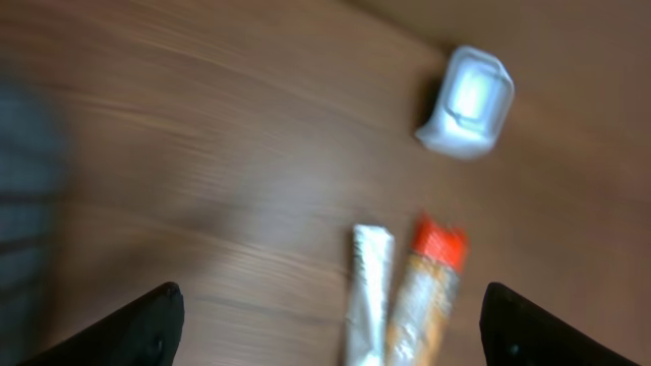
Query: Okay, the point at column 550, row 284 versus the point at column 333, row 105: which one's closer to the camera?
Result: the point at column 333, row 105
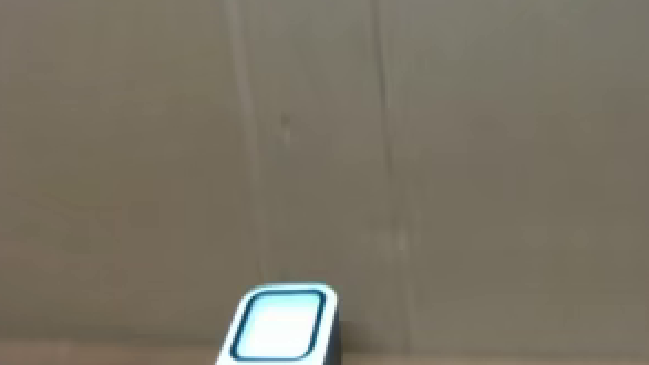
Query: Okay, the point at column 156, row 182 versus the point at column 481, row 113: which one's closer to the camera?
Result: the point at column 481, row 113
